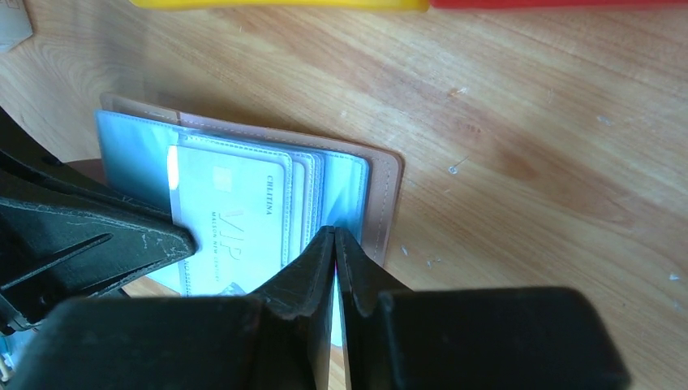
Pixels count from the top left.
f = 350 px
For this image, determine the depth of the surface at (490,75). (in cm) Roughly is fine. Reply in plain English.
I'd estimate 11 centimetres.

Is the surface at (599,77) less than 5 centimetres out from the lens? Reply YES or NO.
NO

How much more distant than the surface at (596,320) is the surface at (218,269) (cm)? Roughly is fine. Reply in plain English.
Estimated 13 centimetres.

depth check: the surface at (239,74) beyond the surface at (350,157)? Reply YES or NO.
YES

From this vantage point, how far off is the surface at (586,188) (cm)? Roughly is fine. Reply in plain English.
Around 10 centimetres.

